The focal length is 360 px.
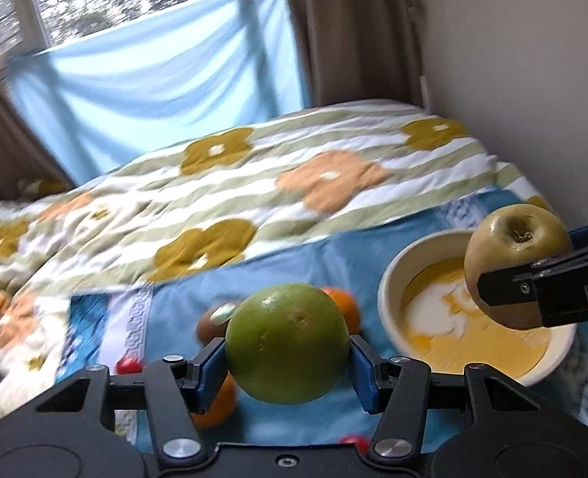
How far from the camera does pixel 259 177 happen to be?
3.354 ft

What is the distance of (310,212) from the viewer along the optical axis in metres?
0.859

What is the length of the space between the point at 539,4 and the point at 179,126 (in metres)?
1.515

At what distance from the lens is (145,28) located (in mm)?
1279

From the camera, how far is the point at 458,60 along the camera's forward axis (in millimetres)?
1125

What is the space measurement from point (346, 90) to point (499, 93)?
689mm

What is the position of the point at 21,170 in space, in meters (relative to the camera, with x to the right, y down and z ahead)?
(-1.366, -0.372, 1.403)

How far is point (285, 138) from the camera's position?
1184mm

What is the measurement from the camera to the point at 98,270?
86.5 centimetres

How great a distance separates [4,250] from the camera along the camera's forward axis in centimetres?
93.8

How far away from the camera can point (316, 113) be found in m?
1.270

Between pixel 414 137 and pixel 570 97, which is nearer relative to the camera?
pixel 570 97

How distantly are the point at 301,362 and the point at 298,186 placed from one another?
2.786ft

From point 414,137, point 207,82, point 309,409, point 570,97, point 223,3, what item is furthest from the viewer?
point 207,82

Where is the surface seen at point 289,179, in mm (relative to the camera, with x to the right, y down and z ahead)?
(-13, -164, 984)

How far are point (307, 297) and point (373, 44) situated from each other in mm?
1559

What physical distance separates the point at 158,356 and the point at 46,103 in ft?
5.222

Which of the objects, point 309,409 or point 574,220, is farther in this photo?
point 574,220

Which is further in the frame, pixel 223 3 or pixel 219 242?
pixel 223 3

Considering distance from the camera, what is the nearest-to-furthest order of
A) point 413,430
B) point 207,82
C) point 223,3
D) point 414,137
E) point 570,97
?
point 413,430 < point 570,97 < point 414,137 < point 223,3 < point 207,82

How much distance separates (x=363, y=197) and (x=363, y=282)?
1.686 feet

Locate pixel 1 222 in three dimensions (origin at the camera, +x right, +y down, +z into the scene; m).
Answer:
(-1.184, -0.093, 1.101)

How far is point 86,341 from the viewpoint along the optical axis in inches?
15.58
